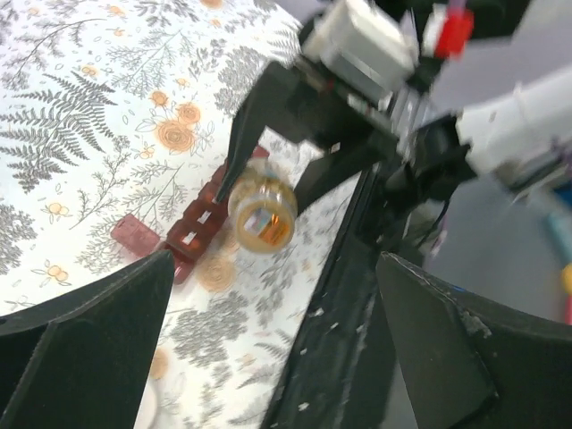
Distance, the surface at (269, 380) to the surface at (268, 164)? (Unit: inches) 8.4 inches
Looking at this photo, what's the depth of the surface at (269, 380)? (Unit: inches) 13.5 inches
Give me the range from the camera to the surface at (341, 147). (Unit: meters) 0.257 meters
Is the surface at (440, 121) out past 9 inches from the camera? yes
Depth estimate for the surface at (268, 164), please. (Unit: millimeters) 281 millimeters
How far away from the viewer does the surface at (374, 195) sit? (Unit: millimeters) 514 millimeters
